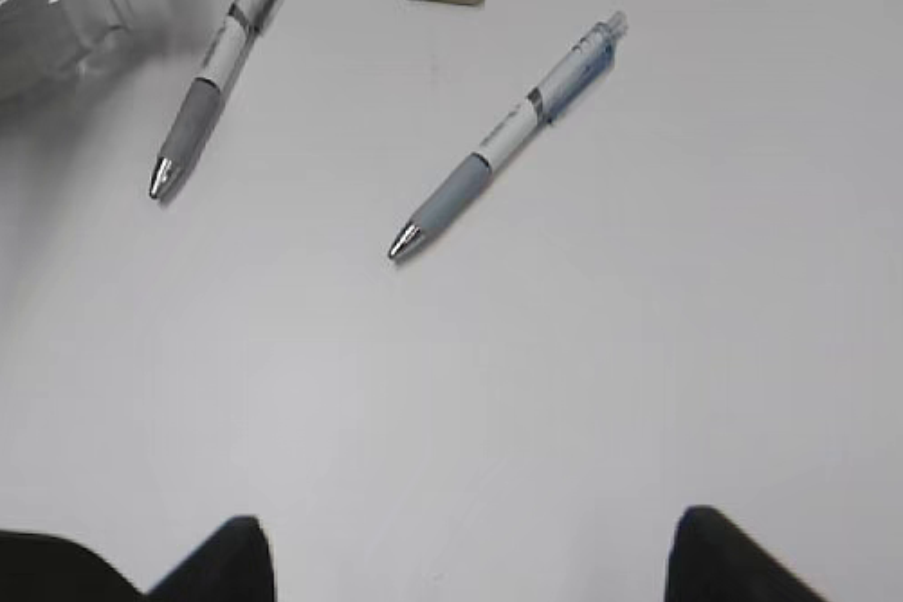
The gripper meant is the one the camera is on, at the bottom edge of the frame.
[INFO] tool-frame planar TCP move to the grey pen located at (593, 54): 5.5 cm right, 5.0 cm up.
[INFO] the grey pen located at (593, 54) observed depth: 36.3 cm.
